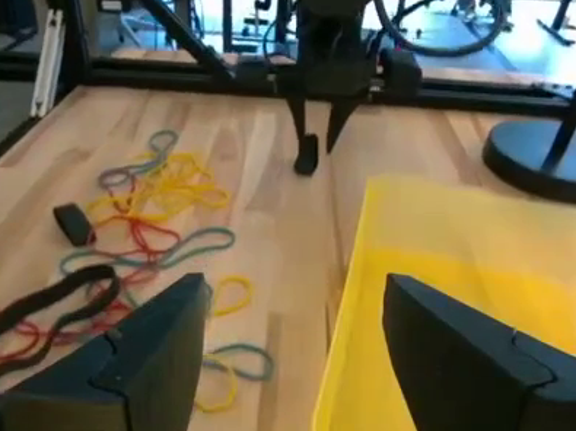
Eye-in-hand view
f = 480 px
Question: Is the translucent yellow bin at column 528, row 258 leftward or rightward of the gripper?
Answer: right

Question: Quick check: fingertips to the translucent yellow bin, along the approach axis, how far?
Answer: That'd be 265mm.

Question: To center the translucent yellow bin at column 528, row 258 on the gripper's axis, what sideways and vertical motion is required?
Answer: Move the gripper 216mm right and 116mm down.

